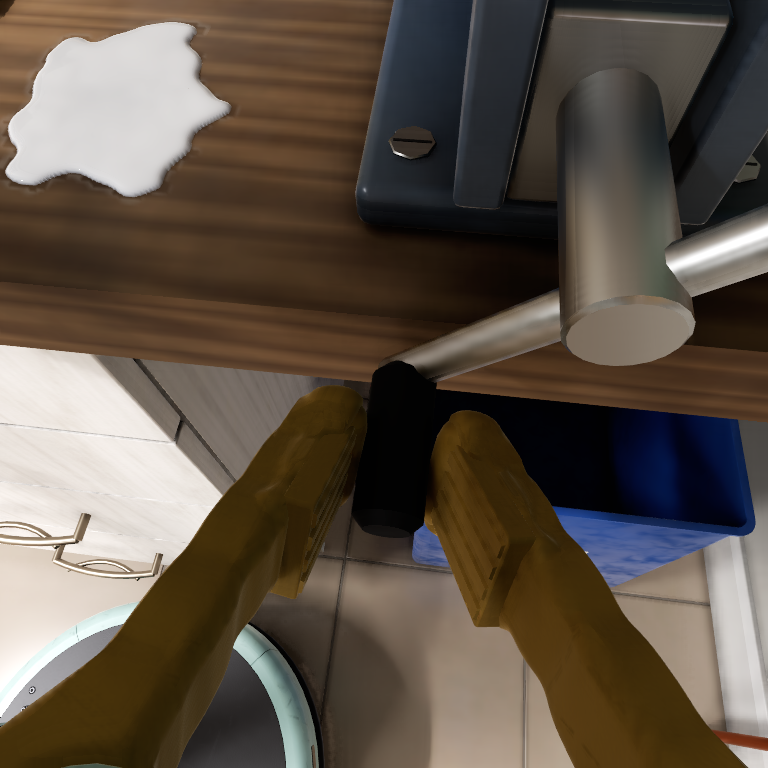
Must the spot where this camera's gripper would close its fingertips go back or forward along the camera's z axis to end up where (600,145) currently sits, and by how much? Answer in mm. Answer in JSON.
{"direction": "back", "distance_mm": 26}

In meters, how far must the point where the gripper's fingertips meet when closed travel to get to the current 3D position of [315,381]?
0.623

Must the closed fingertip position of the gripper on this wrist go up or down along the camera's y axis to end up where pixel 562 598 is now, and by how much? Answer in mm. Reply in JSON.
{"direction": "down", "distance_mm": 18}

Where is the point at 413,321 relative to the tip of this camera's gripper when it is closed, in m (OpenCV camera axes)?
(0.006, -0.034, 0.023)

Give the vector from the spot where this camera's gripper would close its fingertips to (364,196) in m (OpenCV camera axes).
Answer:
(-0.008, -0.069, 0.026)

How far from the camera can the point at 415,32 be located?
191 millimetres

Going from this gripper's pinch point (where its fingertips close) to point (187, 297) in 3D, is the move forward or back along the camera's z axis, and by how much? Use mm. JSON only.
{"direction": "forward", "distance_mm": 27}

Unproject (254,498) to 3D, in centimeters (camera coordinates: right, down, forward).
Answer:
(-2.1, 1.9, 9.4)

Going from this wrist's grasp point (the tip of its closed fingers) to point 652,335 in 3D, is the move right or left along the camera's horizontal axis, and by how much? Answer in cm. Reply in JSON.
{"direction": "right", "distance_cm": 4.4}

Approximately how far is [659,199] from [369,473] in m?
0.077

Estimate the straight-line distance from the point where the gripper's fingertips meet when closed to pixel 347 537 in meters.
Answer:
0.887

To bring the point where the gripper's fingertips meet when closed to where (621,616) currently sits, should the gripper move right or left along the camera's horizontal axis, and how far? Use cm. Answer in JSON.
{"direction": "right", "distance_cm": 3.5}

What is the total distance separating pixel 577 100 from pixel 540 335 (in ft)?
0.168

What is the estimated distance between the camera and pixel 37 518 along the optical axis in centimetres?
63.4

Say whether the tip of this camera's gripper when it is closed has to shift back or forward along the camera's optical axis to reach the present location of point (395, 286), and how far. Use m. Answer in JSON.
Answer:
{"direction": "forward", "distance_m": 0.027}

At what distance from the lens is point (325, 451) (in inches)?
4.29

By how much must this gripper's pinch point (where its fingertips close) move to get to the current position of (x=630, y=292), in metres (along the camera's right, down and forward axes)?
(0.037, -0.031, -0.043)

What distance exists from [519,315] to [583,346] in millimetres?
15

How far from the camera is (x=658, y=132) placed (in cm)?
11.1

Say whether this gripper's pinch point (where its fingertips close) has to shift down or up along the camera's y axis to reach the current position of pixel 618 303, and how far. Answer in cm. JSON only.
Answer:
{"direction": "up", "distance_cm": 2.9}
